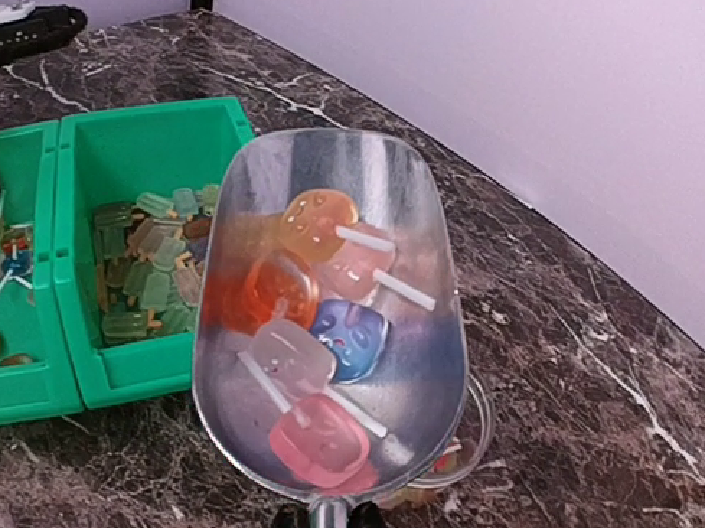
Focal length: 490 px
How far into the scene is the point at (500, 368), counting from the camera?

353 mm.

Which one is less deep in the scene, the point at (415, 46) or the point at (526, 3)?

The point at (526, 3).

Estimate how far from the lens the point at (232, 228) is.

119 mm.

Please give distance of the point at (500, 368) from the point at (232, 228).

287 mm.

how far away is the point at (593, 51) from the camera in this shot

421 mm.

